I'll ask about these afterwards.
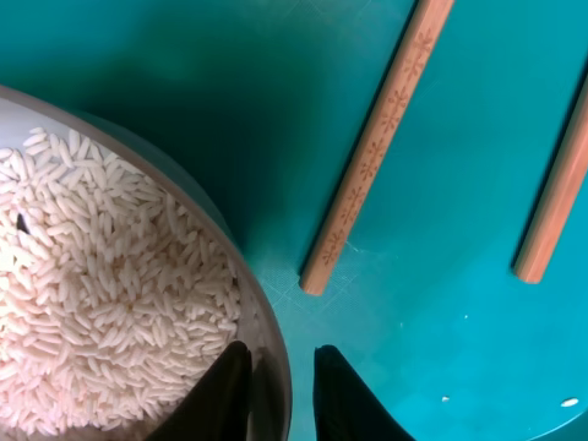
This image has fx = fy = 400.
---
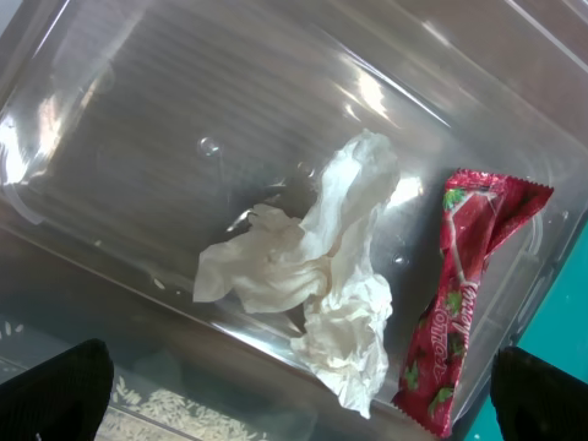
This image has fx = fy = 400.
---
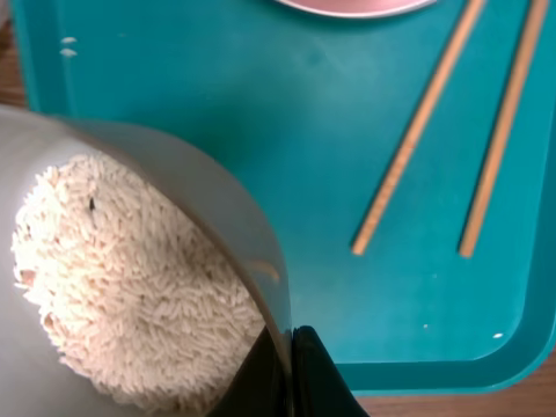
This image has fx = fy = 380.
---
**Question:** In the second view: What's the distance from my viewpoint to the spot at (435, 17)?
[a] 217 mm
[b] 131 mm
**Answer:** a

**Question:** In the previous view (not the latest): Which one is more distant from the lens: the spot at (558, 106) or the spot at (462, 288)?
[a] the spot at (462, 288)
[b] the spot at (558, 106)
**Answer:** b

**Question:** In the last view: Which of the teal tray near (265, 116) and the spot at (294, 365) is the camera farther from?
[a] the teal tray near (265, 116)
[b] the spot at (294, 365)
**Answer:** a

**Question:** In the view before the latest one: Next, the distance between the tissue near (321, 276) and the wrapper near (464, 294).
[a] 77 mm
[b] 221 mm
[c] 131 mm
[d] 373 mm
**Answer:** a

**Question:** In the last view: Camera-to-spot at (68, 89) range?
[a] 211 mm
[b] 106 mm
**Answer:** a

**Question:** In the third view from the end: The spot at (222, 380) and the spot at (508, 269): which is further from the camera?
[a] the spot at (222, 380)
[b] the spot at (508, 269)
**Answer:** b

